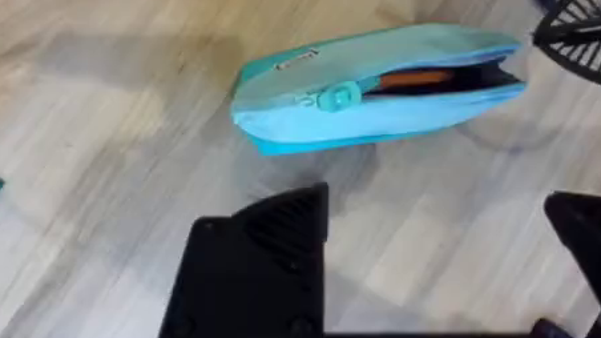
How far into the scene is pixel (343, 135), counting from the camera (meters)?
0.377
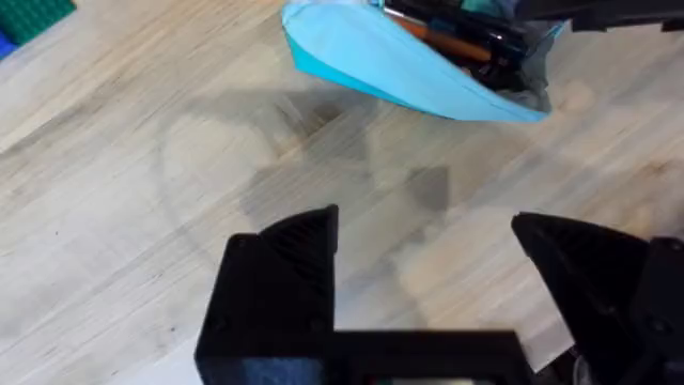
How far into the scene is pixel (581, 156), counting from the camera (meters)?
0.410
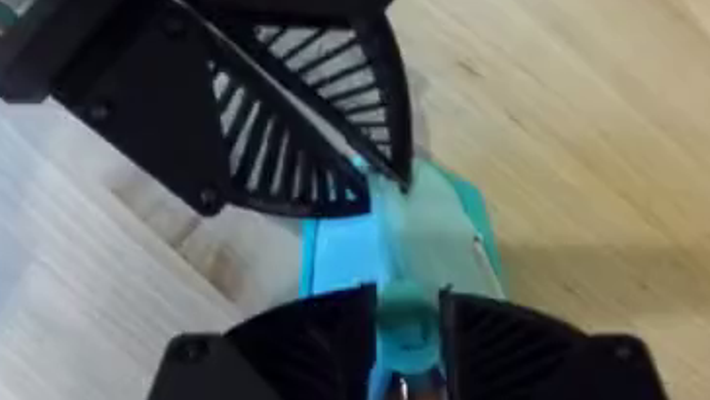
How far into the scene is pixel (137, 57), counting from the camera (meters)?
0.185
